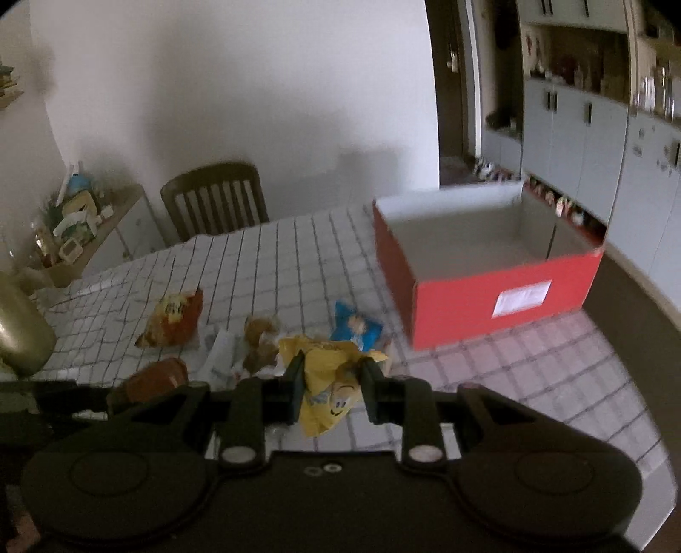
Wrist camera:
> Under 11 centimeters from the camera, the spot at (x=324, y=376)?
no
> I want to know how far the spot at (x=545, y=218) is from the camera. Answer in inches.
Roughly 16.4 inches from the viewpoint.
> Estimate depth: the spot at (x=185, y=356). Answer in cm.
I'd say 42.1 centimeters.
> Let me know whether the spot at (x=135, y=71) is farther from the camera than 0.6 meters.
yes
